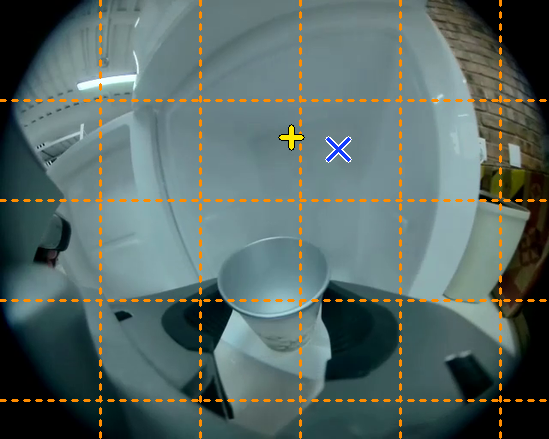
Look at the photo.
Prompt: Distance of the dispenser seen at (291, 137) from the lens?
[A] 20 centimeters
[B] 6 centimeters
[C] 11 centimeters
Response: A

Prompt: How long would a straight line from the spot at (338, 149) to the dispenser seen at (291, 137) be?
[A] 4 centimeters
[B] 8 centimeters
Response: B

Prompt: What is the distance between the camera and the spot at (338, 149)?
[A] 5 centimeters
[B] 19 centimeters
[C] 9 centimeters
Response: B

